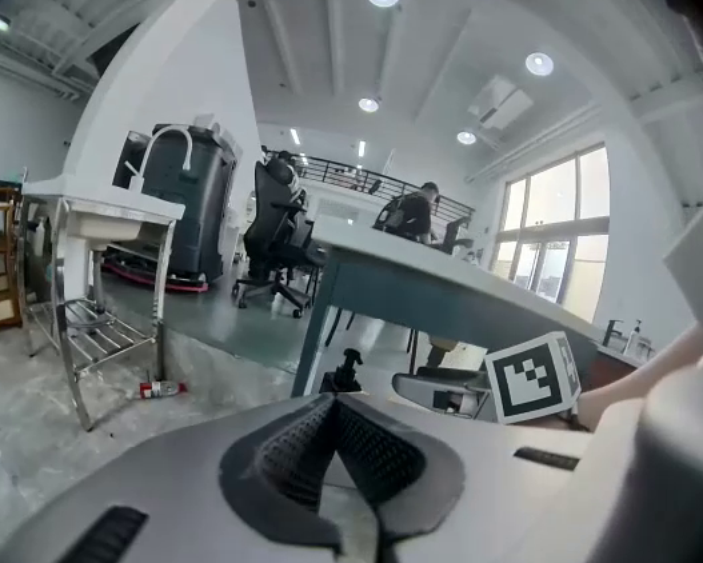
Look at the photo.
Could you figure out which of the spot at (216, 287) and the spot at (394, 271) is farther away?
the spot at (216, 287)
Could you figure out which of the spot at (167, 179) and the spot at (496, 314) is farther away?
the spot at (167, 179)
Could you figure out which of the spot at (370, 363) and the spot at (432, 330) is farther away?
the spot at (370, 363)
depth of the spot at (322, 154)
~610.4 cm
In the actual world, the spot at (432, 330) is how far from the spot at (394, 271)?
~10.4 cm
